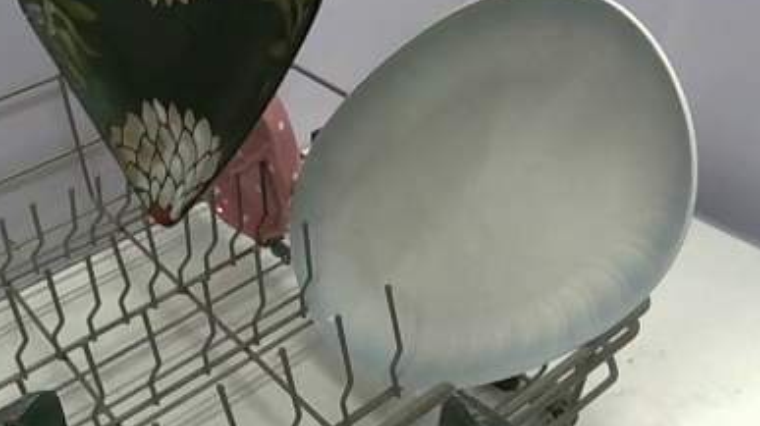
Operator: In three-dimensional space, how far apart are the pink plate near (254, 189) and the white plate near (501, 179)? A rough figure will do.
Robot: 22 cm
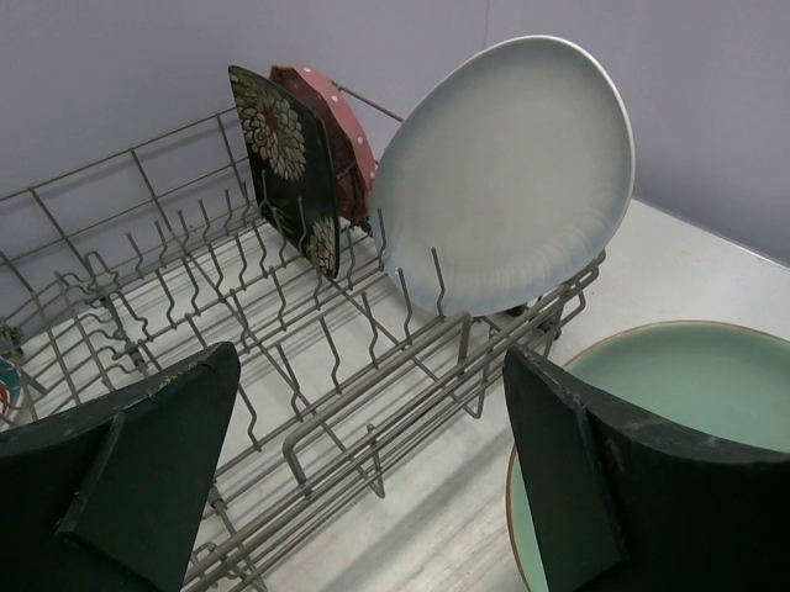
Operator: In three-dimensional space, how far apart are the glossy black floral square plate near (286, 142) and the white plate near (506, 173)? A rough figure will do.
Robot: 24 cm
